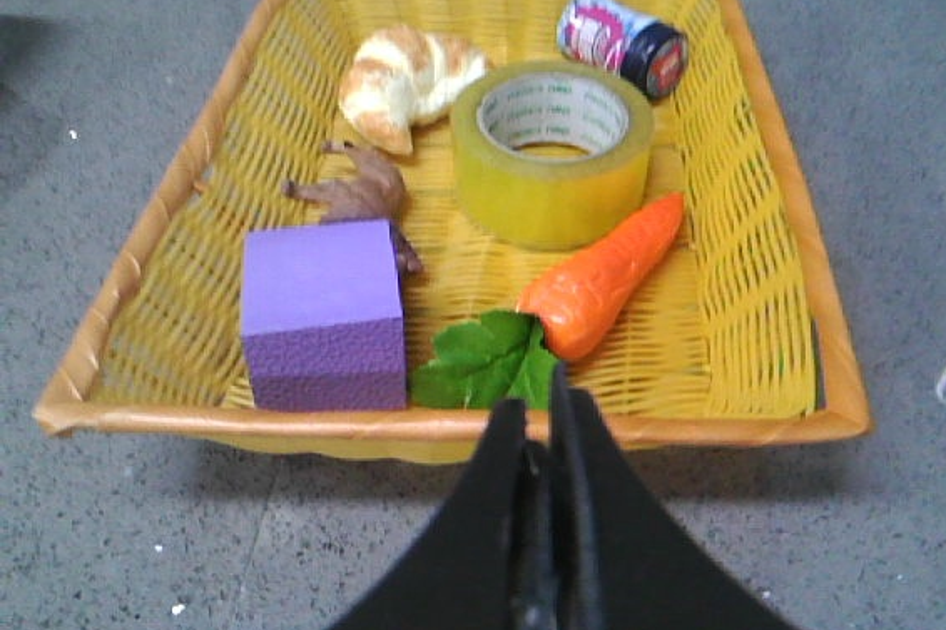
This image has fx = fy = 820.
how much up/down does the arm need to go, in the tool frame, to face the small can straight on
Relative to where the jaws point in the wrist view, the small can is 0.6 centimeters up.
If I'm looking through this camera, how far away is the carrot?
The camera's distance to the carrot comes out to 35.5 centimeters.
how much left or right till im lined up with the purple block
The horizontal offset in the image from the tool tip to the purple block is 8.5 centimeters to the left.
Along the approach direction, how far is the tape past the fingertips?
Depth-wise, along the approach, the tape lies in front of the fingers by 29.3 centimeters.
How much more must the gripper move forward for its fingers to be level with the yellow basket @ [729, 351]?
In the pointing direction, the distance still to close between the jaws and the yellow basket is 22.7 centimeters.
Does the small can lie left or right of the jaws?
For alignment with the small can, the direction of travel is right.
